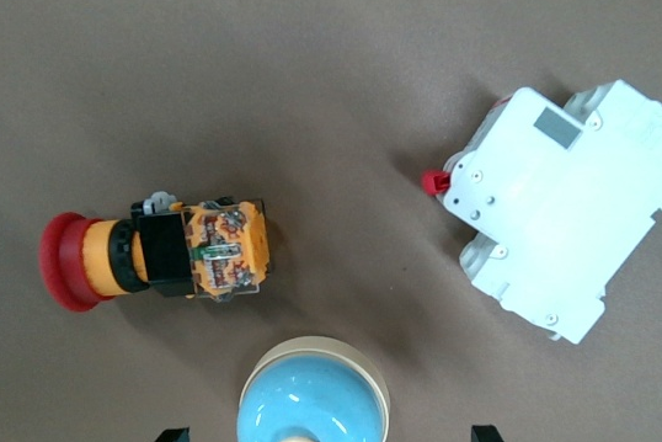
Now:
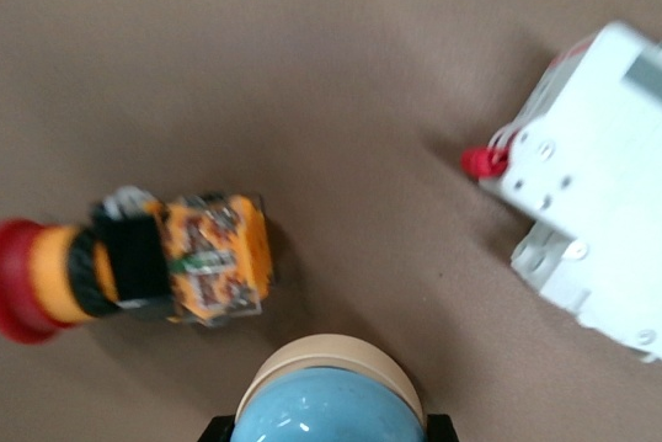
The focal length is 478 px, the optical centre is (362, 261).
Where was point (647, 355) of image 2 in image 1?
[554, 334]
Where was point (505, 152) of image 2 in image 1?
[448, 175]
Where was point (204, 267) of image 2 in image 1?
[217, 256]
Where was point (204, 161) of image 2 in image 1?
[218, 171]
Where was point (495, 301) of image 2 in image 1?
[447, 290]
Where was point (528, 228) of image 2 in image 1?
[474, 235]
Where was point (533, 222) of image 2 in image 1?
[478, 228]
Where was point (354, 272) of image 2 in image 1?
[336, 264]
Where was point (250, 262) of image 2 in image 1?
[252, 253]
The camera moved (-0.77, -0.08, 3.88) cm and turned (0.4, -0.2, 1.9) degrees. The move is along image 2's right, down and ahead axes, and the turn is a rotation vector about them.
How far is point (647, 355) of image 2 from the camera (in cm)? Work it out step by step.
Same point in image 1: (554, 334)
Lens distortion: small
Without the rotation = (554, 334) rotated by (-0.4, 0.2, -1.9) degrees = (559, 331)
Disparity in x = 559 - 647 = -88 px
Pixels from centre = 559 - 362 = 197 px
Depth = (focal length * move right - pixels from centre * move ahead) / disparity = (478 * (-0.77) - 197 * 3.88) / (-88) = (-368.06 - 764.36) / (-88) = -1132.42 / (-88) = 12.9 cm
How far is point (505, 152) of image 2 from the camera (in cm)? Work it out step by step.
Same point in image 1: (448, 175)
Lens distortion: small
Without the rotation = (448, 175) rotated by (-0.4, 0.2, -1.9) degrees = (447, 176)
Disparity in x = 447 - 505 = -58 px
Pixels from centre = 447 - 362 = 85 px
Depth = (focal length * move right - pixels from centre * move ahead) / disparity = (478 * (-0.77) - 85 * 3.88) / (-58) = (-368.06 - 329.8) / (-58) = -697.86 / (-58) = 12.0 cm
